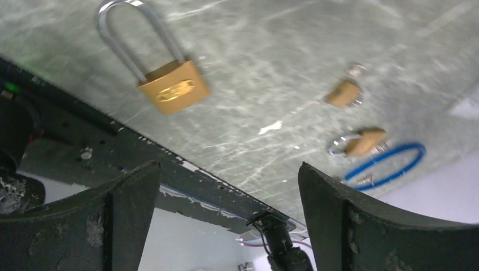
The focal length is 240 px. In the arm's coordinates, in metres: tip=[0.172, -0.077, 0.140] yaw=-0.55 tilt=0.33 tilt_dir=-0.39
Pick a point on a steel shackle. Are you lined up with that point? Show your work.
Steel shackle: at (159, 25)
Going straight down, the gripper lands at: (192, 63)
Error right in the picture ~ -0.021 m
Error up in the picture ~ 0.033 m
Picture right, in the arm's axes = (cos(yaw), sin(yaw)) = (cos(-0.55), sin(-0.55)) = (0.853, -0.523)
Picture up, in the arm's axes = (-sin(yaw), cos(yaw)) = (0.523, 0.853)
Move = error right * picture right + error up * picture up = -0.021 * (0.853, -0.523) + 0.033 * (0.523, 0.853) = (-0.001, 0.039) m
New position = tip + move = (0.172, -0.077) + (-0.001, 0.039) = (0.171, -0.038) m
Length of the move = sqrt((-0.001)**2 + 0.039**2) = 0.039 m
Lined up (within 0.02 m)? 0.039 >= 0.02, so no
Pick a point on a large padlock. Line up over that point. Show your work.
Large padlock: at (173, 86)
Going straight down, the gripper lands at: (192, 63)
Error right in the picture ~ -0.021 m
Error up in the picture ~ -0.019 m
Picture right, in the arm's axes = (cos(yaw), sin(yaw)) = (cos(-0.55), sin(-0.55)) = (0.853, -0.523)
Picture up, in the arm's axes = (-sin(yaw), cos(yaw)) = (0.523, 0.853)
Move = error right * picture right + error up * picture up = -0.021 * (0.853, -0.523) + (-0.019) * (0.523, 0.853) = (-0.028, -0.005) m
New position = tip + move = (0.172, -0.077) + (-0.028, -0.005) = (0.144, -0.082) m
Length of the move = sqrt((-0.028)**2 + (-0.005)**2) = 0.028 m
Lined up before moving (within 0.02 m)? 0.028 >= 0.02, so no
